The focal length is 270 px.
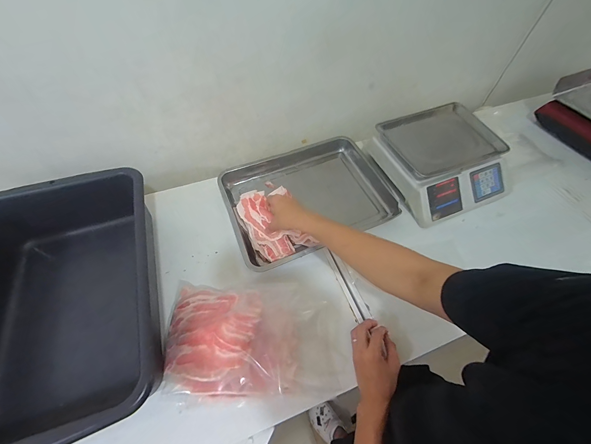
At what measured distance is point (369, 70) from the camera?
33.29 inches

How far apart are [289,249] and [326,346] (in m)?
0.233

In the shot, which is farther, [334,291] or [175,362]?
[334,291]

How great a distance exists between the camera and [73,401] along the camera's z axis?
0.521 m

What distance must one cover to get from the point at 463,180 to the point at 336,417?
1195 millimetres

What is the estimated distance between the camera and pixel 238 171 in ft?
2.674

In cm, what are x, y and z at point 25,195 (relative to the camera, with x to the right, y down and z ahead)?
(-58.4, -5.8, 58.4)

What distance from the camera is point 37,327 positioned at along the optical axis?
571 millimetres

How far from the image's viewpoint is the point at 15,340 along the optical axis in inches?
21.58

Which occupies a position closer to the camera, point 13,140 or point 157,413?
point 157,413

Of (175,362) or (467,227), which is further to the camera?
(467,227)

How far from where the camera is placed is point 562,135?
882 millimetres

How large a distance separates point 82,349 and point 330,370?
52.3 cm

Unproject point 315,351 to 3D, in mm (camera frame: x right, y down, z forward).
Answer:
(41, 270, 563)

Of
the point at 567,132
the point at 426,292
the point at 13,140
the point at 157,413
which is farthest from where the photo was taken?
the point at 567,132

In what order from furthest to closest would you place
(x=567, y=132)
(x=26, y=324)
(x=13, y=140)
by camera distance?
(x=567, y=132), (x=13, y=140), (x=26, y=324)

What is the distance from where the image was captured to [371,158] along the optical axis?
2.819ft

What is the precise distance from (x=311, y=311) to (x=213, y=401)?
25.5 centimetres

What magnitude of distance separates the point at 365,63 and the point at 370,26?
0.098m

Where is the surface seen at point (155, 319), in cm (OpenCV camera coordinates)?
(-30.2, 20.9, 58.2)

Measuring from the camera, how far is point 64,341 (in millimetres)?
569

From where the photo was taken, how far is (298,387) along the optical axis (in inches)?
20.10

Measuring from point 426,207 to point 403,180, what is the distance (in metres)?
0.099
